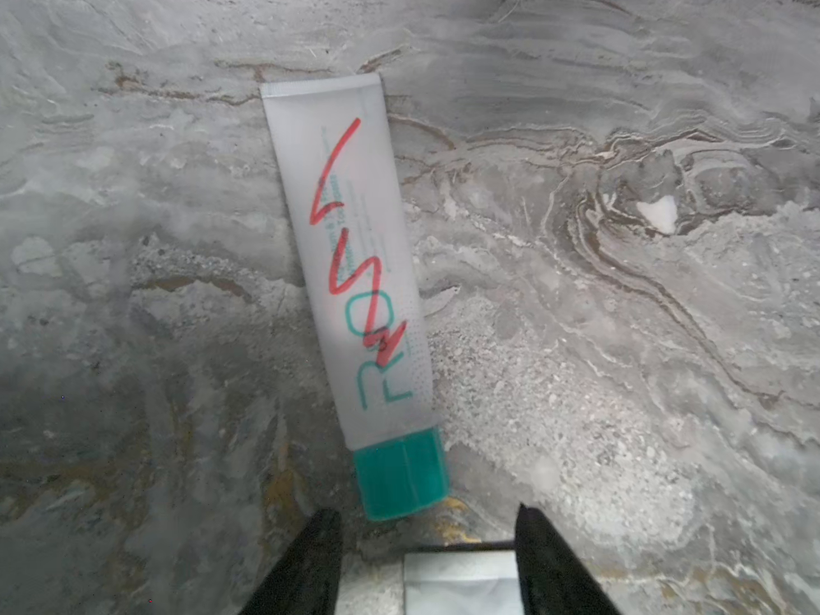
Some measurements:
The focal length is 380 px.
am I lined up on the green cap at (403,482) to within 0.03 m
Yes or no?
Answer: yes
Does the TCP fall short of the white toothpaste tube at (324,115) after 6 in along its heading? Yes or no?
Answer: no
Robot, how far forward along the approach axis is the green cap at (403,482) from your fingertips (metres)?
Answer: 0.027 m
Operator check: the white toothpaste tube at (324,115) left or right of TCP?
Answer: left
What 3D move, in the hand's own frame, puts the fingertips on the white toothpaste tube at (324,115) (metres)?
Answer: 0.046 m left, 0.090 m up and 0.115 m forward
